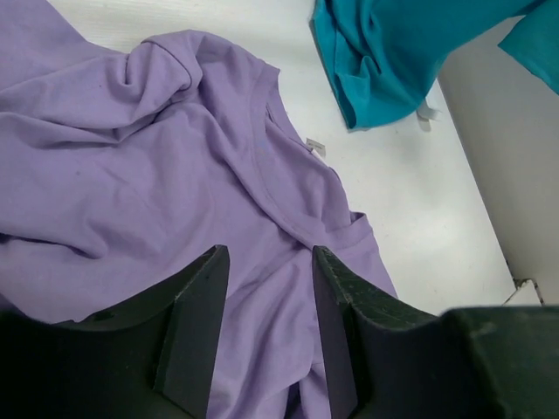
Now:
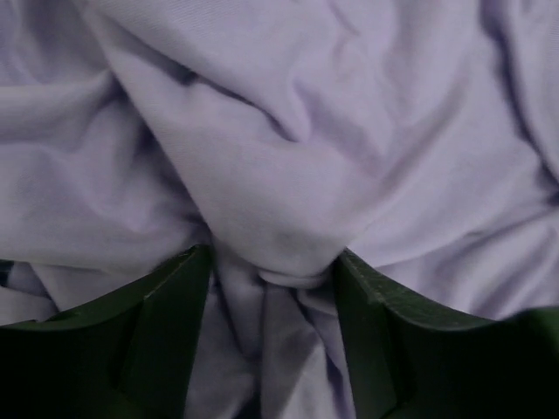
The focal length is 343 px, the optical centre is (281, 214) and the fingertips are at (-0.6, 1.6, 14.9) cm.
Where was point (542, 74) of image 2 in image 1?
[258, 178]
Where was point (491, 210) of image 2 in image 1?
[251, 266]
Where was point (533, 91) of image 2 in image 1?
[255, 188]
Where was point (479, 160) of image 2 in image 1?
[238, 236]
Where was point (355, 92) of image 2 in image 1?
[132, 217]
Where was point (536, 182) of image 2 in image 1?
[281, 239]
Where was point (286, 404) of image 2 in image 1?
out of view
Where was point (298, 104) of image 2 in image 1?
[94, 234]
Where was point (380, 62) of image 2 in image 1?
[147, 196]
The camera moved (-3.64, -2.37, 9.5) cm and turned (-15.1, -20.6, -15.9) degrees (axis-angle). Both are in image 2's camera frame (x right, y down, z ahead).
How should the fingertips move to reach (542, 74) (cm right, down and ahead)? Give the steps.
In image 1: (258, 178)
Lens distortion: small
With the camera's turn undone = (258, 178) rotated by (15.1, 20.6, 15.9) degrees = (412, 91)
Shift in x = 412 - 542 = -130 px
Pixels from centre = 412 - 281 = 131 px
Depth = (focal length × move right - pixels from centre × move ahead) / shift = (343 × (-3.64) - 131 × 9.5) / (-130) = (-1248.52 - 1244.5) / (-130) = -2493.02 / (-130) = 19.2 cm
Right of the camera ≈ 14.8 cm
Down from the camera ≈ -8.0 cm
Offset = (right, down, depth) - fingertips = (14.8, -8.0, 19.2) - (-0.6, 1.6, 14.9) = (15.4, -9.6, 4.3) cm
Would closing now pinch that exact spot? no
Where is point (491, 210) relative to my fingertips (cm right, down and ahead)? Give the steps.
In image 1: (251, 266)
Lens distortion: small
With the camera's turn undone = (251, 266) rotated by (15.1, 20.6, 15.9) degrees = (375, 183)
Shift in x = 375 - 491 = -116 px
Pixels from centre = 375 - 281 = 94 px
Depth = (focal length × move right - pixels from centre × move ahead) / shift = (343 × (-3.64) - 94 × 9.5) / (-116) = (-1248.52 - 893) / (-116) = -2141.52 / (-116) = 18.5 cm
Right of the camera = (x - centre x) × depth / focal length = (491 - 281) × 18.5 / 343 = 11.3 cm
Down from the camera = (y - centre y) × depth / focal length = (210 - 214) × 18.5 / 343 = -0.2 cm
Offset = (right, down, depth) - fingertips = (11.3, -0.2, 18.5) - (-0.6, 1.6, 14.9) = (11.9, -1.8, 3.6) cm
Would closing now pinch that exact spot? no
